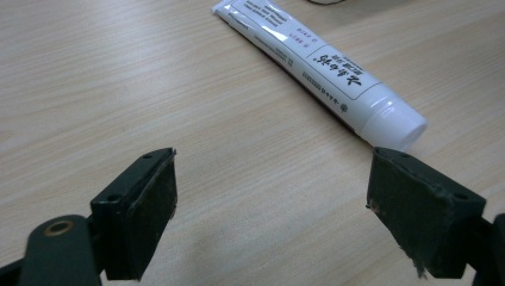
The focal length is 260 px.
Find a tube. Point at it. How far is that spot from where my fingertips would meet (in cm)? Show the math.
Where the fingertips would meet: pixel (274, 160), depth ≈ 11.4 cm
Tube: pixel (316, 66), depth ≈ 16.0 cm
Forward = object depth - fingertip depth = 16.0 - 11.4 = 4.6 cm
Right of the fingertips ≈ 3.0 cm
Down from the fingertips ≈ -5.5 cm
Straight-line distance = √(forward² + right² + down²) = √(4.6² + 3.0² + (-5.5)²) = 7.8 cm
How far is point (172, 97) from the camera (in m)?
0.175
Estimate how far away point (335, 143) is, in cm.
15.5
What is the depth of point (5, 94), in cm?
17.4
